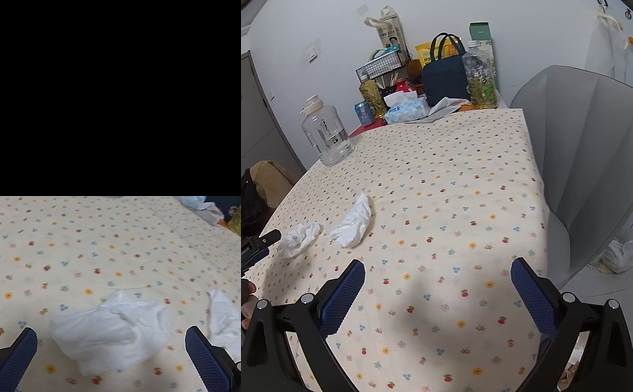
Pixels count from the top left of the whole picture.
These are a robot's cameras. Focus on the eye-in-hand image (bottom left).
Distance of the surface at <105, 331> from the lens?
The surface at <105, 331> sits about 5.4 inches away.
For this image, is the surface at <32, 316> less than 3.2 inches away from the camera?
no
Between the surface at <75, 365> and the surface at <47, 268>, which is further from where the shot was taken?
It's the surface at <47, 268>.
